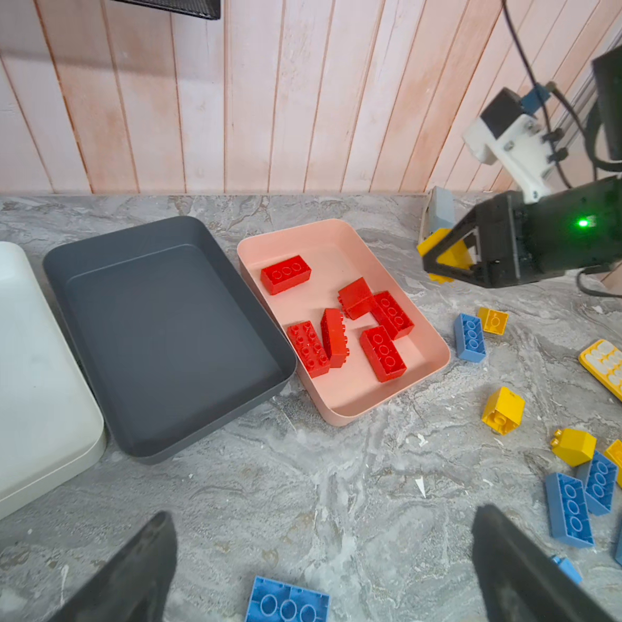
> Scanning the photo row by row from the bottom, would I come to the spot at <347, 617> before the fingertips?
yes
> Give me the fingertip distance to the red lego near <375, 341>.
36.2 cm
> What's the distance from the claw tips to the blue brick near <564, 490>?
41.8 cm
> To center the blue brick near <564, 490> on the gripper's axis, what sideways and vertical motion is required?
right: 27.0 cm and down: 24.0 cm
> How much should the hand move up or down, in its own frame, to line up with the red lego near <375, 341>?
down: 12.9 cm
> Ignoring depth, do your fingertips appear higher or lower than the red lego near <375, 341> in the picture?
lower
